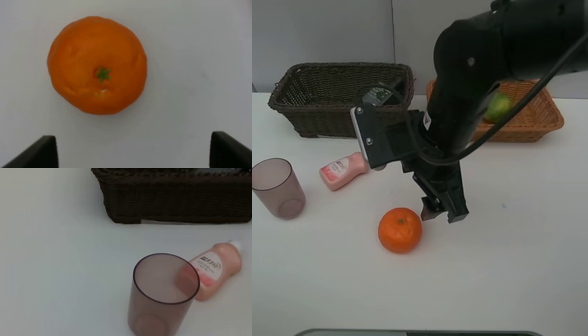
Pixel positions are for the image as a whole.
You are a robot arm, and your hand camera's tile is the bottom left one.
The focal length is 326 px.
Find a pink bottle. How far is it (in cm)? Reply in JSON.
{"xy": [214, 269], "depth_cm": 42.2}
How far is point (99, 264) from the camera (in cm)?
47.2
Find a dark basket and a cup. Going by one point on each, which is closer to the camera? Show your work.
Dark basket: pixel (179, 194), depth ≈ 46.9 cm
Cup: pixel (163, 296), depth ≈ 38.3 cm
Compare the depths: 38.3 < 46.9
Closer to the camera: cup
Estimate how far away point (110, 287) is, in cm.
44.6
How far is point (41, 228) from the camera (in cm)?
51.7
